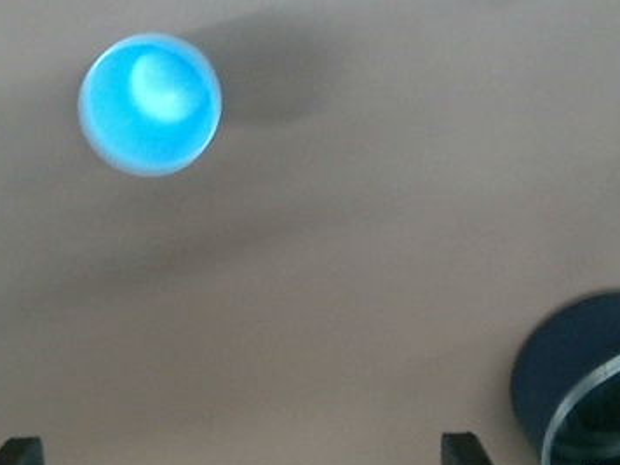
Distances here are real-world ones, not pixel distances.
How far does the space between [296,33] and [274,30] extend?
15 millimetres

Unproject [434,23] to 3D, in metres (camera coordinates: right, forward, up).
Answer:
(0.082, 0.443, 0.139)

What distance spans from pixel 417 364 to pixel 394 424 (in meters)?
0.058

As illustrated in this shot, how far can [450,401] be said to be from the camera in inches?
21.82

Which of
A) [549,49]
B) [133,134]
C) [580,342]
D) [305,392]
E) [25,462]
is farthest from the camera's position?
[305,392]

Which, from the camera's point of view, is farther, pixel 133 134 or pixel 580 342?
pixel 580 342

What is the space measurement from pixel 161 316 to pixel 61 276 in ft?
0.261

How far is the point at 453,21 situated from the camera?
17.44 inches

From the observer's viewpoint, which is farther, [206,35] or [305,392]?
[305,392]

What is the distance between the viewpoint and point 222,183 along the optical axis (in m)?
0.478

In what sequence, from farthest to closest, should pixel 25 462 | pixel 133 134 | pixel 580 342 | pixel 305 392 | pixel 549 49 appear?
pixel 305 392 > pixel 580 342 > pixel 549 49 > pixel 133 134 > pixel 25 462

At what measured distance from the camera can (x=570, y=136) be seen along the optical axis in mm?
476

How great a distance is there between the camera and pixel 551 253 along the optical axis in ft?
1.671

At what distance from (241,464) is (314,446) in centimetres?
6.3

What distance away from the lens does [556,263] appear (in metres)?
0.513

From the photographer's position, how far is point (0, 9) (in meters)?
0.426

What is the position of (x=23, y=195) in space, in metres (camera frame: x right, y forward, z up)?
(-0.205, 0.474, 0.026)

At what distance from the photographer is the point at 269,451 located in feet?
1.853

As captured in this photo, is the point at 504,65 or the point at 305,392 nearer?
the point at 504,65

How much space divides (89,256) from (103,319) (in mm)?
52

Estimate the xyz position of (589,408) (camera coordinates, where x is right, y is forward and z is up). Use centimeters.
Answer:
(19.6, 48.5, -12.3)

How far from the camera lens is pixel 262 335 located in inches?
20.63

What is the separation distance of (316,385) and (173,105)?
0.248 meters
